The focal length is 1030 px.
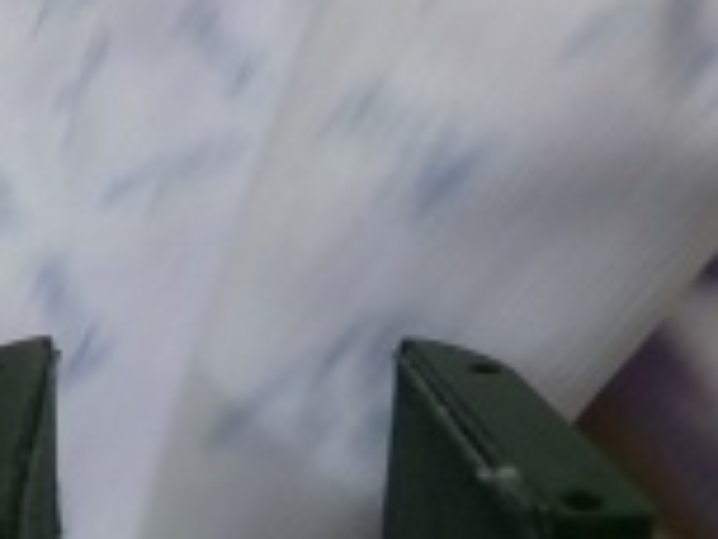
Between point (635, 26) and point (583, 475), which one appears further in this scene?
point (635, 26)

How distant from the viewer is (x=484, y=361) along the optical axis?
10.2 centimetres

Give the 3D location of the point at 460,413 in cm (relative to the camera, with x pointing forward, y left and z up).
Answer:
(9.0, -0.8, -1.2)

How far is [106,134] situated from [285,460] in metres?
0.123

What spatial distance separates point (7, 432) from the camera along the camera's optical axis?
7.9cm

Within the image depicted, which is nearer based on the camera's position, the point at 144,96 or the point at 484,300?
the point at 484,300

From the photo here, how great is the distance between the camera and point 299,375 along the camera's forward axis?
0.111m

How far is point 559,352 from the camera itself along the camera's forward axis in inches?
4.48

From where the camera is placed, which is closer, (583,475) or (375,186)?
(583,475)

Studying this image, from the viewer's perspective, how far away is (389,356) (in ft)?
0.369

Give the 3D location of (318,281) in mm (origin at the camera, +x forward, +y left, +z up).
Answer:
(113, 5, -1)

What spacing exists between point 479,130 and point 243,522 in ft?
0.156

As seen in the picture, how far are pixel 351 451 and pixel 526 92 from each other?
4.1cm

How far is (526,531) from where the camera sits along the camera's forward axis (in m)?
0.075

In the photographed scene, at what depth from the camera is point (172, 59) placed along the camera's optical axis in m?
0.219

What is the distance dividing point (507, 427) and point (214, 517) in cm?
3.8

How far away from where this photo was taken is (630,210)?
0.112 metres
